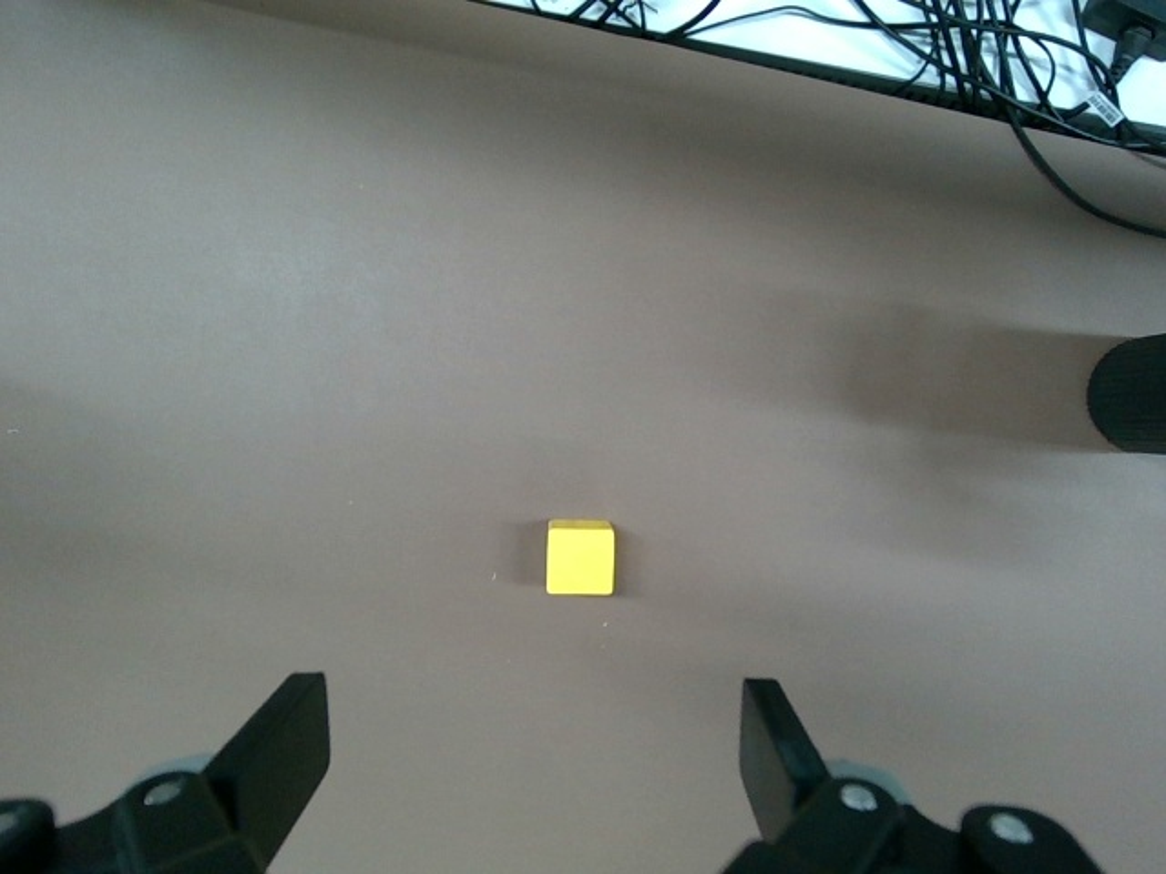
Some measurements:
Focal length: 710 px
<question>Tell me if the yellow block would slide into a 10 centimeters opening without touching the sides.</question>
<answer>Yep.</answer>
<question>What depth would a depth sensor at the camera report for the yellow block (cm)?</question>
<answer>52.6</answer>
